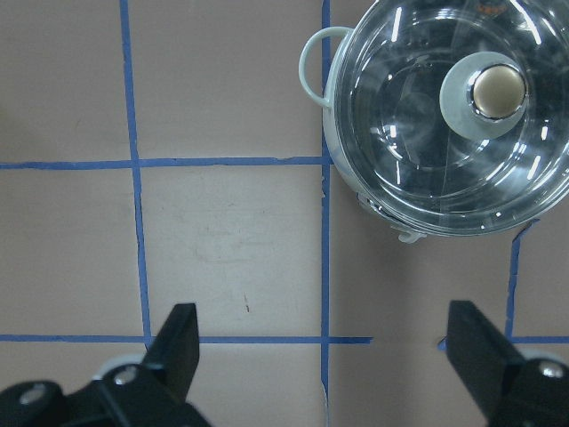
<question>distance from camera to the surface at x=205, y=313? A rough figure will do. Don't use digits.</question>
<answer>fifty-five centimetres</answer>
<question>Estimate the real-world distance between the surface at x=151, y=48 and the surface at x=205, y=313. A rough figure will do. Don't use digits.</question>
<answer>thirty-four centimetres</answer>
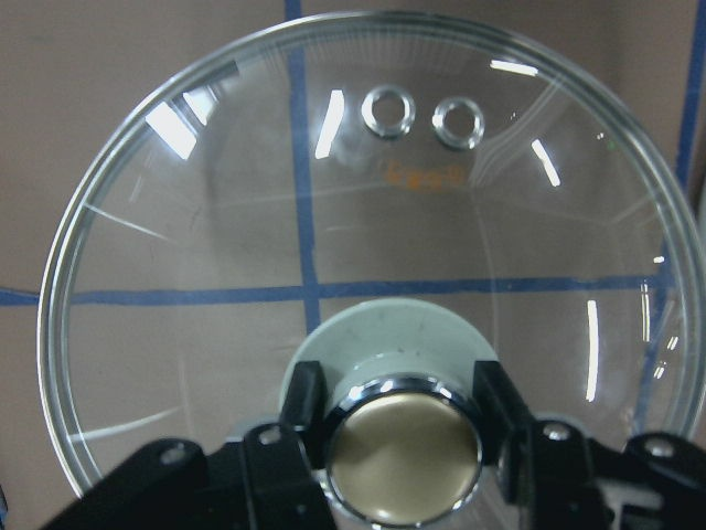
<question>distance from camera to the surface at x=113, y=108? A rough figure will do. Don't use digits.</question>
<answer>thirty centimetres</answer>
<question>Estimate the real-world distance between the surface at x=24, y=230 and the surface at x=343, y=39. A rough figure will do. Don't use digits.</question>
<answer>twenty-six centimetres</answer>
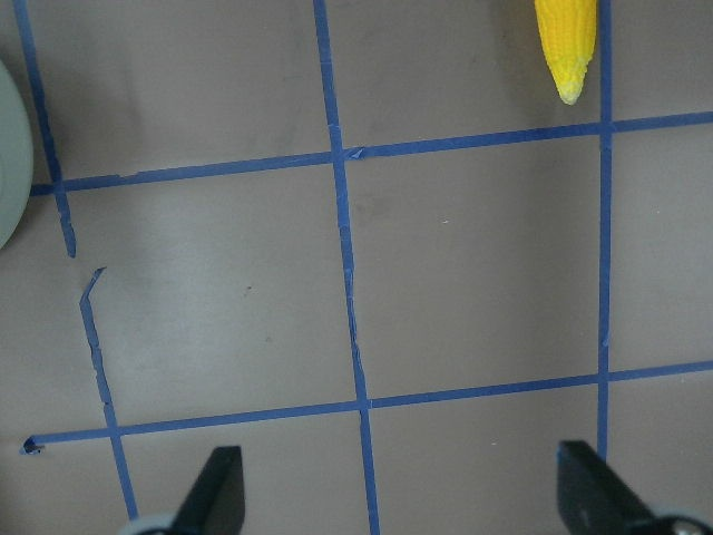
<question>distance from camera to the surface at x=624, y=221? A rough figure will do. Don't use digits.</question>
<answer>forty-eight centimetres</answer>
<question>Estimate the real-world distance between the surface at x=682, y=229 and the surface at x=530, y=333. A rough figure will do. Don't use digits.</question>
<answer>seventeen centimetres</answer>
